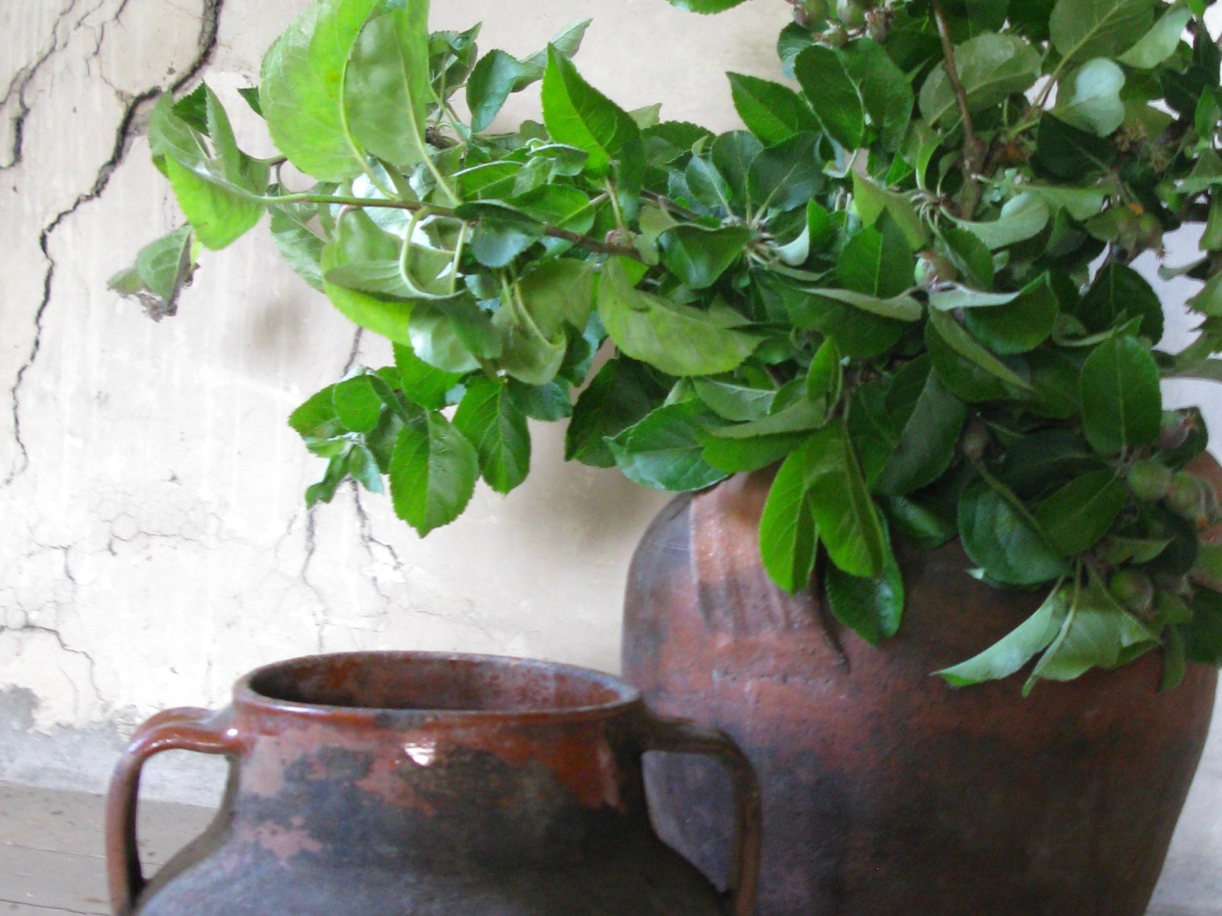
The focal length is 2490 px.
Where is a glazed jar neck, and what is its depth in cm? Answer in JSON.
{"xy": [435, 786], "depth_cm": 92.5}
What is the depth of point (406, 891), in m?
0.912
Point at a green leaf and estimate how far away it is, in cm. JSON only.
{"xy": [392, 74], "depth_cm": 96.6}
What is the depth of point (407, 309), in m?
1.040
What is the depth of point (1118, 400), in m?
1.065
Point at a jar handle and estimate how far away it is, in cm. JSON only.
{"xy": [128, 790], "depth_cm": 98.7}
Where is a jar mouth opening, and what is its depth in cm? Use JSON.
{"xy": [436, 687], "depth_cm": 106.4}
